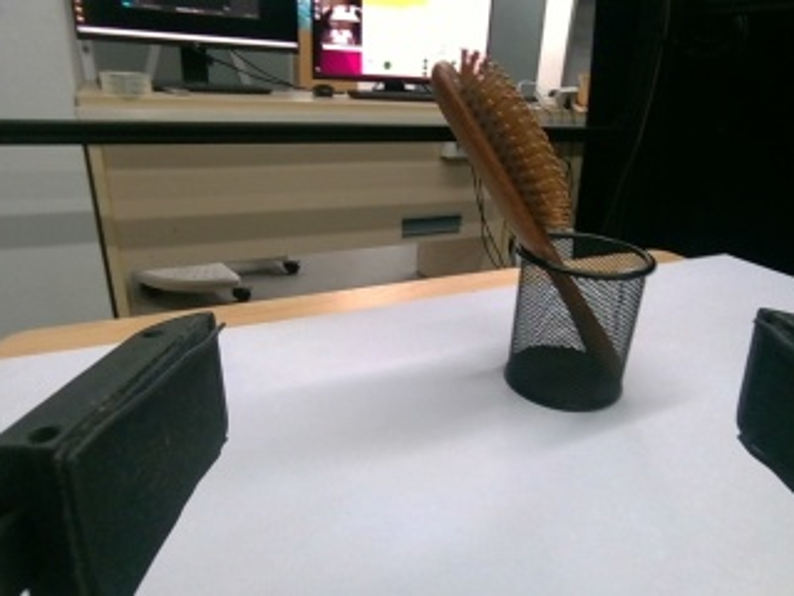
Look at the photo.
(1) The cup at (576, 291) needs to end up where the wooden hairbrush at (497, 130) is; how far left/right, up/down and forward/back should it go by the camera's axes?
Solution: 2.0 inches to the left, 3.5 inches up, 0.9 inches back
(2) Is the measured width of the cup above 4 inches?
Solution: no
